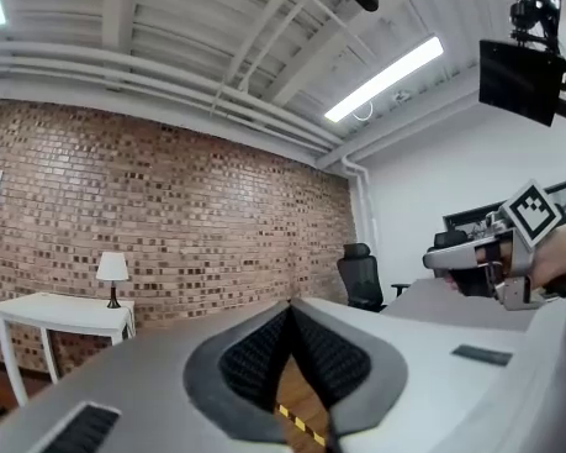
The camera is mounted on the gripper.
* **depth to the point at <143, 212>:** 1.3 m
* **the point at <352, 270> distance from the point at <215, 132>:** 2.0 m
* **nearer the camera, the point at <234, 101> or the point at <345, 249>:** The point at <234, 101>
